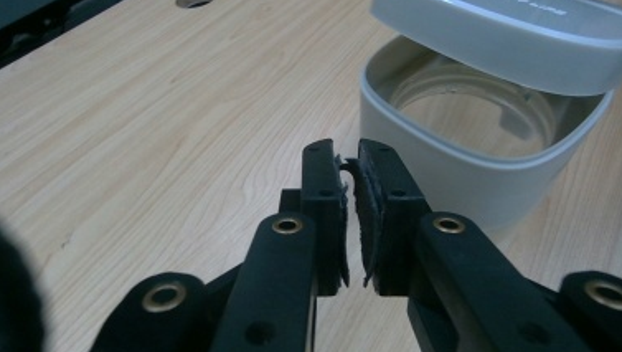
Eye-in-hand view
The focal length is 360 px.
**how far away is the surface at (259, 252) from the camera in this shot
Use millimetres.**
It's 68 mm away.

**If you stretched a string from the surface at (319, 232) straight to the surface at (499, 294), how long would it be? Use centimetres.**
Just about 4.0 cm.

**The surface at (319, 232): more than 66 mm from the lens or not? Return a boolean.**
true

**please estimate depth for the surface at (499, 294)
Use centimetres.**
I'd say 5.6 cm.

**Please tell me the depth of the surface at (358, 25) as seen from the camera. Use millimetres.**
I'd say 342 mm.

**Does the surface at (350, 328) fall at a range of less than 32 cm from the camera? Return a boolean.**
true

